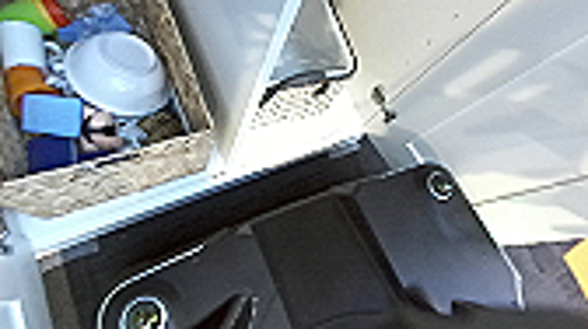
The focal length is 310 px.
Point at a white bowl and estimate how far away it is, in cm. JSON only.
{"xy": [113, 75], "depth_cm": 54.0}
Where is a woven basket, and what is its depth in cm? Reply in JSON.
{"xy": [50, 194], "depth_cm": 46.7}
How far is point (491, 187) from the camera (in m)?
0.637
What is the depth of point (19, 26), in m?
0.555
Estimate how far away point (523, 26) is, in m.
0.458
